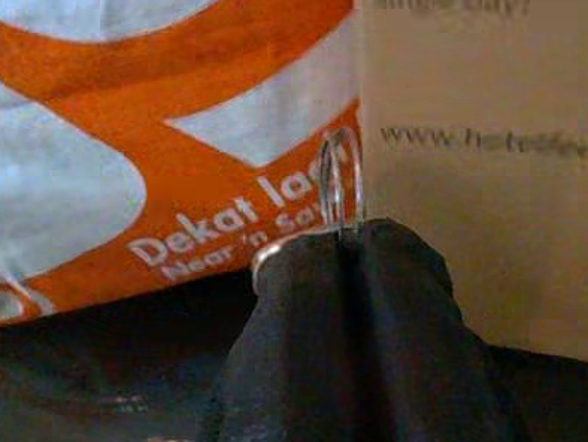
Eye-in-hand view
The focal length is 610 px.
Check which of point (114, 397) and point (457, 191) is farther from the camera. point (114, 397)
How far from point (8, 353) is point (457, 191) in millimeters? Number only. 232
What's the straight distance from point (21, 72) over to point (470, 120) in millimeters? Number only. 137
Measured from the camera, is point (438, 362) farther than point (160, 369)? No.
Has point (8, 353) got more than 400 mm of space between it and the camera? No.
